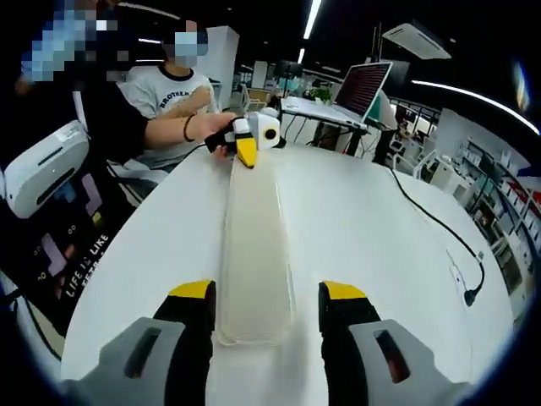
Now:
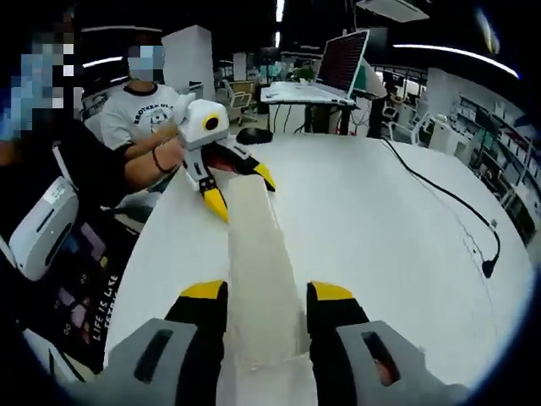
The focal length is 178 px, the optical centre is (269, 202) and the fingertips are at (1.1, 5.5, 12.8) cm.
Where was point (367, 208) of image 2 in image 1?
[367, 223]
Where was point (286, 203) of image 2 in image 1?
[291, 206]
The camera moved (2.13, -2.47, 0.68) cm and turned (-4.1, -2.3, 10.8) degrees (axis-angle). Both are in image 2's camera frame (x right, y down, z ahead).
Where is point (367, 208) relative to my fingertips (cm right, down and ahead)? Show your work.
In image 1: (367, 223)
Lens distortion: significant, but it mostly cancels in the depth
With the camera's turn undone = (367, 223) rotated by (4.1, 2.3, -10.8) degrees = (377, 191)
Shift in y = 191 - 208 = -17 px
Pixels from centre = 191 - 202 = -11 px
Depth = (focal length × move down - pixels from centre × move ahead) / shift = (178 × (-2.47) - (-11) × 0.68) / (-17) = (-439.66 - (-7.48)) / (-17) = -432.18 / (-17) = 25.4 cm
Right of the camera ≈ 15.7 cm
Down from the camera ≈ 0.9 cm
Offset = (right, down, depth) - fingertips = (15.7, 0.9, 25.4) - (1.1, 5.5, 12.8) = (14.6, -4.6, 12.6) cm
Between the fingers? no
